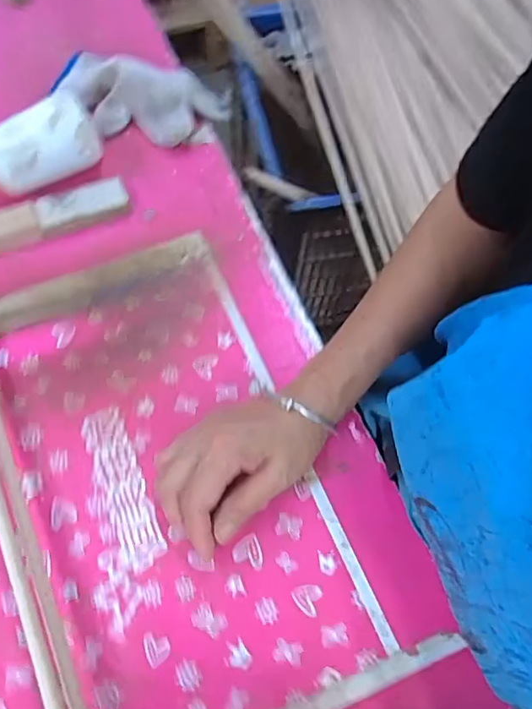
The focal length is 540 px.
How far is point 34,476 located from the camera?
402 millimetres

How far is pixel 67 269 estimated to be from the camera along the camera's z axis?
50.3 cm

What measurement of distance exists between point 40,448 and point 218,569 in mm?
167

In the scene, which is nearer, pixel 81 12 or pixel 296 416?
pixel 296 416

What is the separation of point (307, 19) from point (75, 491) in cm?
97.5

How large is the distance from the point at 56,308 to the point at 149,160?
17.3cm

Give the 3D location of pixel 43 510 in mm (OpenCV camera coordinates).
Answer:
(-168, 118, 392)

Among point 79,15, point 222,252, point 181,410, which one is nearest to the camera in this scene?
point 181,410

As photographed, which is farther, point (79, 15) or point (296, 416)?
point (79, 15)

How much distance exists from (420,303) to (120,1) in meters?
0.511

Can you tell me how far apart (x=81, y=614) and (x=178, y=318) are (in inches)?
9.67

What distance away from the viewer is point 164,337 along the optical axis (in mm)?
463

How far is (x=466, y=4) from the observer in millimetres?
961

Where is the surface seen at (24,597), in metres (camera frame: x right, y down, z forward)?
(-0.170, 0.171, 0.360)

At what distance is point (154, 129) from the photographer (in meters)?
0.544

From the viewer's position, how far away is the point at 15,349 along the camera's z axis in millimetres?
451

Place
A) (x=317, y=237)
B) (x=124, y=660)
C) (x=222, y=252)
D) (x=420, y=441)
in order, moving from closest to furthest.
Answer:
(x=420, y=441) → (x=124, y=660) → (x=222, y=252) → (x=317, y=237)

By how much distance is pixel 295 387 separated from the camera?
39.0cm

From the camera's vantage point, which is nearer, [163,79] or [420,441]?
[420,441]

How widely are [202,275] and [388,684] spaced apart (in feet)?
1.164

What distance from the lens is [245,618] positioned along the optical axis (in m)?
0.369

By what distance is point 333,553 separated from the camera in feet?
1.284

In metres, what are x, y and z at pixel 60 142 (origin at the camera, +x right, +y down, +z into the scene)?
(-0.179, -0.182, 0.482)
